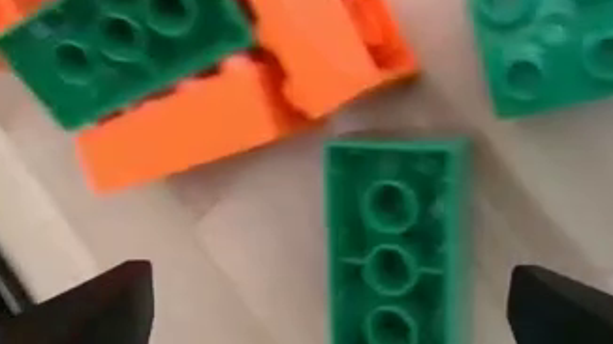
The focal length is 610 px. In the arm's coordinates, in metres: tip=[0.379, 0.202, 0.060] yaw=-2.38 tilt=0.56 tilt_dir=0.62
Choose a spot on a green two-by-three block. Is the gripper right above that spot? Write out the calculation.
Green two-by-three block: at (393, 267)
Where the gripper would land: (414, 215)
Gap right in the image ≈ -0.005 m
Gap up in the image ≈ -0.016 m
Image right, in the arm's axes = (cos(yaw), sin(yaw)) = (cos(-2.38), sin(-2.38)) = (-0.724, -0.690)
Image up, in the arm's axes = (-sin(yaw), cos(yaw)) = (0.690, -0.724)
Move = gap right * image right + gap up * image up = -0.005 * (-0.724, -0.690) + (-0.016) * (0.690, -0.724) = (-0.007, 0.015) m
New position = tip + move = (0.379, 0.202) + (-0.007, 0.015) = (0.372, 0.217) m
Distance to move = sqrt((-0.007)^2 + 0.015^2) = 0.017 m
Lined up (within 0.02 m)? 0.017 < 0.02, so yes
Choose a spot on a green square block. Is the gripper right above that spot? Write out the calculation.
Green square block: at (561, 19)
Where the gripper would land: (414, 215)
Gap right in the image ≈ 0.025 m
Gap up in the image ≈ 0.045 m
Image right, in the arm's axes = (cos(yaw), sin(yaw)) = (cos(-2.38), sin(-2.38)) = (-0.724, -0.690)
Image up, in the arm's axes = (-sin(yaw), cos(yaw)) = (0.690, -0.724)
Move = gap right * image right + gap up * image up = 0.025 * (-0.724, -0.690) + 0.045 * (0.690, -0.724) = (0.013, -0.050) m
New position = tip + move = (0.379, 0.202) + (0.013, -0.050) = (0.392, 0.152) m
Distance to move = sqrt(0.013^2 + (-0.050)^2) = 0.052 m
Lined up (within 0.02 m)? 0.052 >= 0.02, so no
